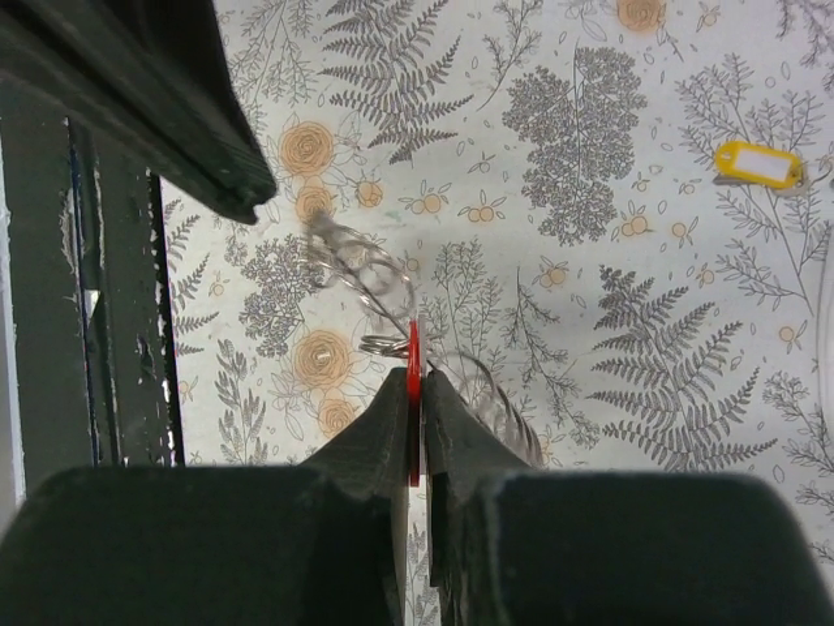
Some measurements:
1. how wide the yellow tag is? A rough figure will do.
around 23 mm
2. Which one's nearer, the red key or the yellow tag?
the red key
